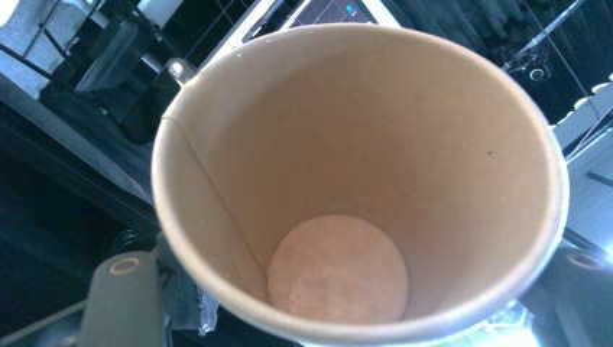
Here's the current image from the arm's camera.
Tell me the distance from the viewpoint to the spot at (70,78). About 147cm.
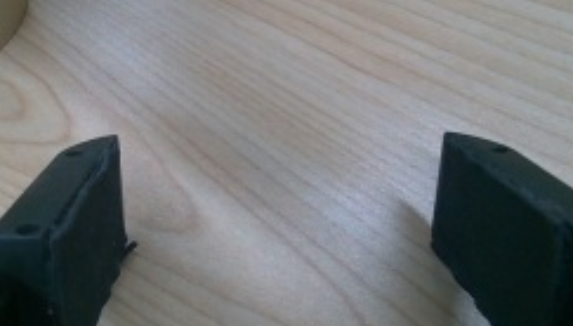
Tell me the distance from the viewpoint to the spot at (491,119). About 13cm.
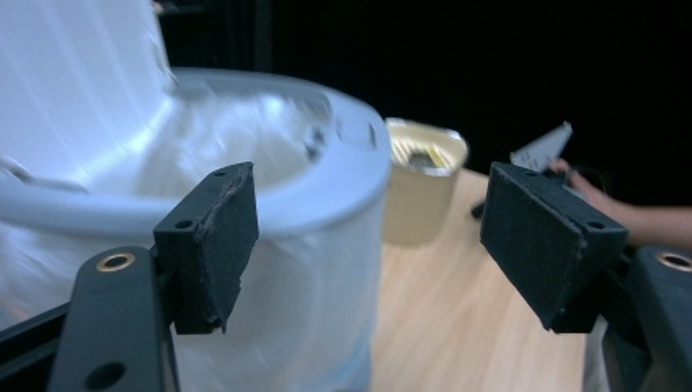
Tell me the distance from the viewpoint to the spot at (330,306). About 17cm.
